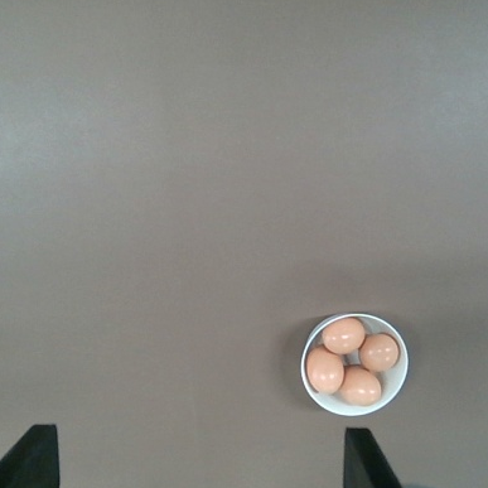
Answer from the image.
* **forward gap from the gripper tips along the approach axis to the bowl at column 392, row 378:** 365 millimetres
* **the bowl at column 392, row 378 L-R distance from jaws:** 187 millimetres right
* **L/R of the brown egg at column 323, row 366 w.r.t. gripper:** right
